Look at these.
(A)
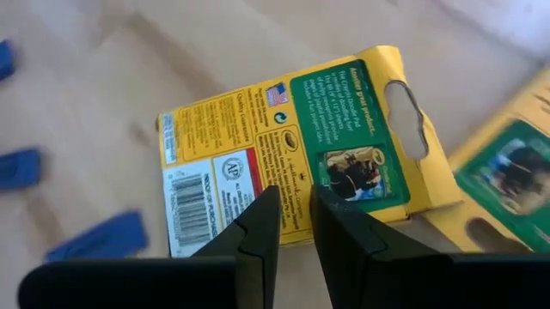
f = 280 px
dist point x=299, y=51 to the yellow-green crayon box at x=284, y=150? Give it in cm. 5.9cm.
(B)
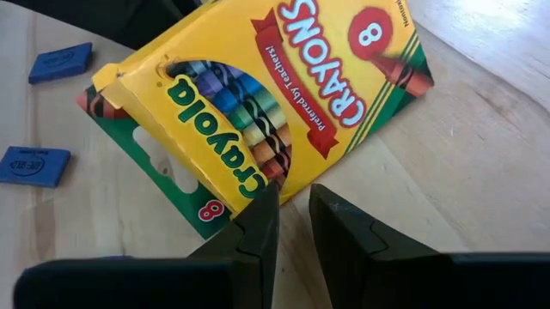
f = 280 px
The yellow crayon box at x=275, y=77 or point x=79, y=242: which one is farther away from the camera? Point x=79, y=242.
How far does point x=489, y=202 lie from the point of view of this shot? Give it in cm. 9.7cm.
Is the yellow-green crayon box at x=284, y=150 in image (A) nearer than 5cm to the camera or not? No.
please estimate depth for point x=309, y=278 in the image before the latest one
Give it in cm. 11.5cm.
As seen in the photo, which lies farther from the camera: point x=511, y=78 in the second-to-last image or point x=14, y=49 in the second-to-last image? Point x=14, y=49 in the second-to-last image.
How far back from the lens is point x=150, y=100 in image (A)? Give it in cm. 15.4cm.
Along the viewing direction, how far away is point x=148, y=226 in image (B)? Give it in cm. 12.2cm.
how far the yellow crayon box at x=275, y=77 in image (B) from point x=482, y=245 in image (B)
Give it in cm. 8.8cm.
